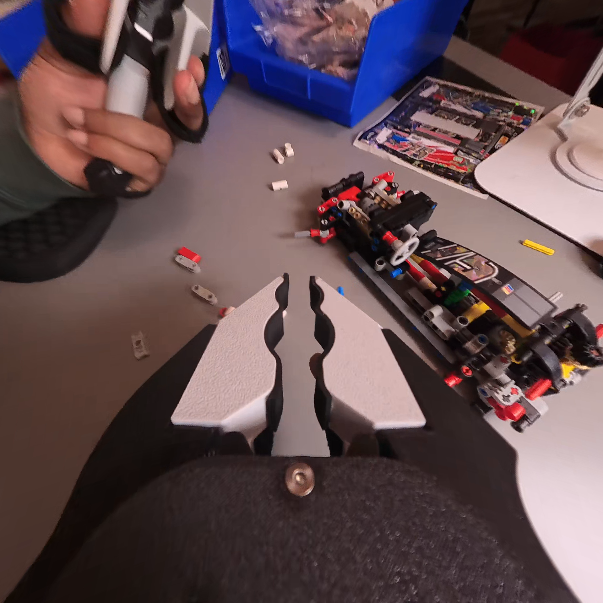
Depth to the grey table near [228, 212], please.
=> 26.8 centimeters
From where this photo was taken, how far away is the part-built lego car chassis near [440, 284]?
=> 19.0 centimeters
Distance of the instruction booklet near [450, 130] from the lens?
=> 31.2 centimeters
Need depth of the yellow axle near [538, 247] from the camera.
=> 22.5 centimeters
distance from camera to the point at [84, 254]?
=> 24.5 centimeters
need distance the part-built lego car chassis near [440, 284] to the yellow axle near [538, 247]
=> 11.7 centimeters
